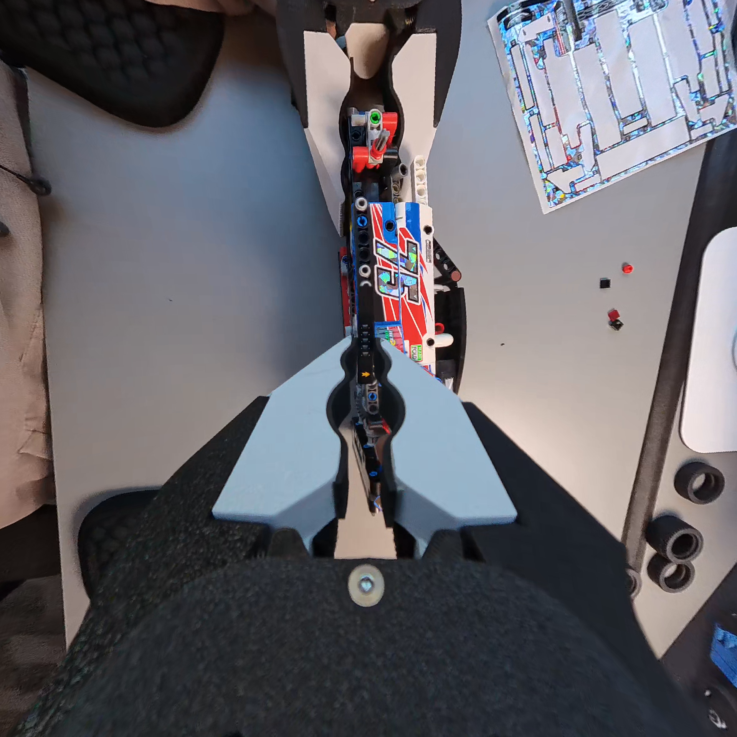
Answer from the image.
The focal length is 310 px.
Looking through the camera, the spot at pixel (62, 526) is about 29.6 centimeters away.
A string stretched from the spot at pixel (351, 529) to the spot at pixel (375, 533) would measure 2.6 centimeters.
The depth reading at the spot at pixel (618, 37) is 26.5 centimeters.
